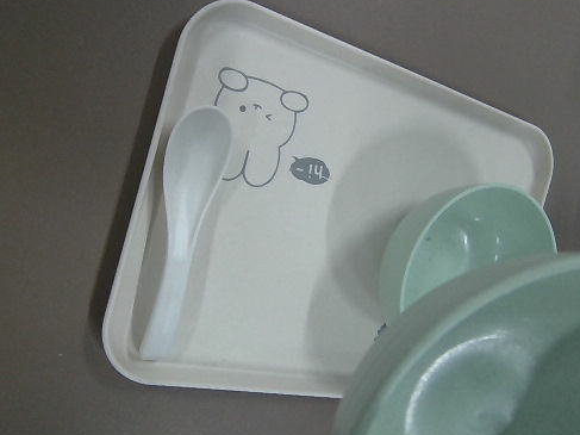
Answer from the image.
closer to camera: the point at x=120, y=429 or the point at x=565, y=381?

The point at x=565, y=381

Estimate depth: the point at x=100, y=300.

303 millimetres

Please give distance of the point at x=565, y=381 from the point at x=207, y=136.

199 millimetres

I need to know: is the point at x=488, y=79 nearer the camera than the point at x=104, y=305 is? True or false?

False

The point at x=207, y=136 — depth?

296 millimetres

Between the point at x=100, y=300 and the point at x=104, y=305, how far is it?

3 millimetres

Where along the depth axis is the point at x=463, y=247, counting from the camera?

398 millimetres

